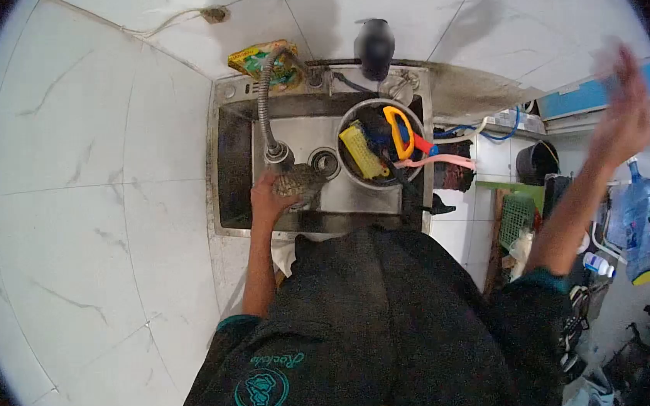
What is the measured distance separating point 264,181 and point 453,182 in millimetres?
1155

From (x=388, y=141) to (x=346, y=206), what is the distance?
380mm

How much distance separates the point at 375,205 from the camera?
0.809 metres

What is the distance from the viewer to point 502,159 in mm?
1155

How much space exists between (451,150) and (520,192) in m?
0.469

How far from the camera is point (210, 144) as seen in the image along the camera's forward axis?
608mm

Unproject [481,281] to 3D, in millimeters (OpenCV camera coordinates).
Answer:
(1001, 507, 1217)

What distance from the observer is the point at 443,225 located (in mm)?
1314

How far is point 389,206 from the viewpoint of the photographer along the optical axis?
2.578ft

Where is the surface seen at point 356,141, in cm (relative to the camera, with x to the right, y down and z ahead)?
(6.5, -12.8, 48.6)

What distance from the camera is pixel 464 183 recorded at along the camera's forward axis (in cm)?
121.5

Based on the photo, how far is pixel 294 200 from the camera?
1.755 ft

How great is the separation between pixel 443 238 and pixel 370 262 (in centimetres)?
112.7

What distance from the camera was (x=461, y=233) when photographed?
1278mm

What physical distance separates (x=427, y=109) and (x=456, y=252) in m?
1.103

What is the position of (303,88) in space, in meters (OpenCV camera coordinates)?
(-0.053, -0.289, 0.550)

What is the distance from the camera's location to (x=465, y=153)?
3.889 ft

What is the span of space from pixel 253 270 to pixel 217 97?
0.487 meters

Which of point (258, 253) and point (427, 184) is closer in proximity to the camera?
point (258, 253)
